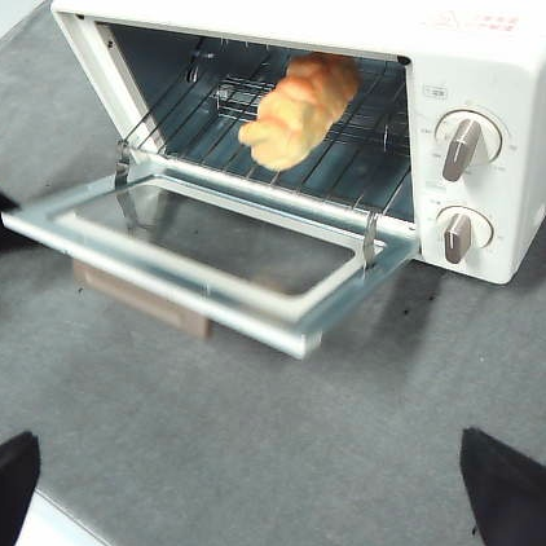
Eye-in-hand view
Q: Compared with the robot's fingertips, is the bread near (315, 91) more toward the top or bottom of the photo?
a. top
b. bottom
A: a
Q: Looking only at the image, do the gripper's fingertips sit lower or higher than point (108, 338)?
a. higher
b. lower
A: b
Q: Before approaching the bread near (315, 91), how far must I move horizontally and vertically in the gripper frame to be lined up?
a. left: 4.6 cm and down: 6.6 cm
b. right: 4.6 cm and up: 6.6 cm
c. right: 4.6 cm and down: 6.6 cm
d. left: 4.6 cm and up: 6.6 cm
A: b
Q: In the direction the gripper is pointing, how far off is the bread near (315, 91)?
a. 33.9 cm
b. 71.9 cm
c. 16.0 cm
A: a
